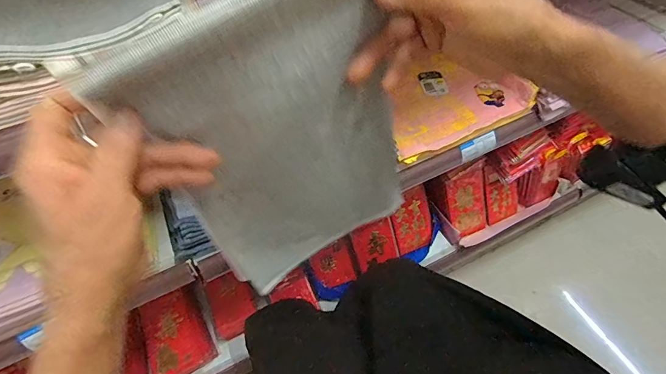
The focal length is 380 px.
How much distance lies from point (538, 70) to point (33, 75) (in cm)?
39.7

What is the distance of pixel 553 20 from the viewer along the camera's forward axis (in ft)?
0.71

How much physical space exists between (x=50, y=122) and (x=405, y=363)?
1.661 ft

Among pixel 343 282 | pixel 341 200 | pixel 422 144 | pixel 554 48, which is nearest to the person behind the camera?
pixel 554 48

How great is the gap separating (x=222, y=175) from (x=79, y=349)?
0.14 m

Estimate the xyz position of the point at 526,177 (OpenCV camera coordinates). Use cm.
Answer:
(48.0, -2.4, 92.2)

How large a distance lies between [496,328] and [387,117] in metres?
0.37

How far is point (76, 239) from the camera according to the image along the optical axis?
197 millimetres

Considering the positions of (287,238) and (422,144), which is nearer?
(287,238)

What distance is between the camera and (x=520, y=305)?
1.01 metres

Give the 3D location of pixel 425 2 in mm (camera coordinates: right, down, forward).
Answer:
(54, -107, 214)

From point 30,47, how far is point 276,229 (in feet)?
0.85

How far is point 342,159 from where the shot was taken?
344mm

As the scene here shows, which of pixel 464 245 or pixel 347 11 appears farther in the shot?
pixel 464 245

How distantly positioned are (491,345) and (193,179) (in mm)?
458

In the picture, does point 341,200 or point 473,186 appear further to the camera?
point 473,186

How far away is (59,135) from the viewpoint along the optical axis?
0.691 ft

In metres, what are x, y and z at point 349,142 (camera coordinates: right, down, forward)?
(0.016, -0.040, 0.332)

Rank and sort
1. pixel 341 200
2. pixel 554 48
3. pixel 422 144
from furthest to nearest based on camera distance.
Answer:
pixel 422 144, pixel 341 200, pixel 554 48

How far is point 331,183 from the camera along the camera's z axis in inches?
14.21

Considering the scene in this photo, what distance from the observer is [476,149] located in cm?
69.8

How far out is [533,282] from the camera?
1025 mm

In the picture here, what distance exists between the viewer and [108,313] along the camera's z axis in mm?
214
